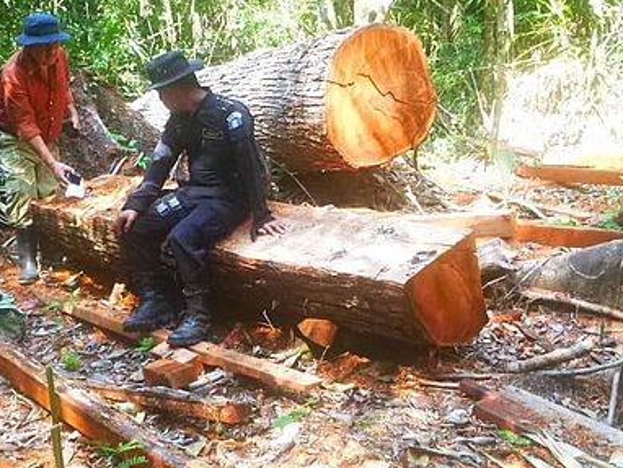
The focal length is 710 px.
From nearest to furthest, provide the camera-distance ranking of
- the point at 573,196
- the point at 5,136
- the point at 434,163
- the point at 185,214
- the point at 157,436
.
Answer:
the point at 157,436 < the point at 185,214 < the point at 5,136 < the point at 573,196 < the point at 434,163

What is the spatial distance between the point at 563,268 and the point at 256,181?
6.55 ft

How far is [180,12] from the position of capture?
11.4 m

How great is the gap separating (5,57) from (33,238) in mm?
4683

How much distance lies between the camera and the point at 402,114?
19.0ft

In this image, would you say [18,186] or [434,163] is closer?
[18,186]

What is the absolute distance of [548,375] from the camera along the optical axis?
11.8ft

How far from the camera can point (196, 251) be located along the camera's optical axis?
13.7ft

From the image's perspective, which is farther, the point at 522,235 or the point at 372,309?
the point at 522,235

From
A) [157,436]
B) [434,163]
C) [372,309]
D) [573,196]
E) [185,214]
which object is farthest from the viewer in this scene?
[434,163]

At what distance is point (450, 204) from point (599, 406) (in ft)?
10.8

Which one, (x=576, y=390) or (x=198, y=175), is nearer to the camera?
(x=576, y=390)

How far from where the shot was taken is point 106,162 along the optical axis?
6.86 metres

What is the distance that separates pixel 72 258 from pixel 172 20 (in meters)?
6.40

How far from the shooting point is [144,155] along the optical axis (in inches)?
270

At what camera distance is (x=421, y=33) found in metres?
11.3

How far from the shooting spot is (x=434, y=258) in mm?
3508

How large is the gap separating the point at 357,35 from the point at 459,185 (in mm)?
2662

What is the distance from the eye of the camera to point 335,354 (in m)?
4.01

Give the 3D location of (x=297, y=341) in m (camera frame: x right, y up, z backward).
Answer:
(-0.08, -0.63, -4.15)

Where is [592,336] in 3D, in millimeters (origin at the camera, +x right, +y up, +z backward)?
(1576, -576, -4107)

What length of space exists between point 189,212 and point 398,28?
7.98 feet

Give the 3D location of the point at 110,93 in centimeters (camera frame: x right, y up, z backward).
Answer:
(-218, 152, -752)
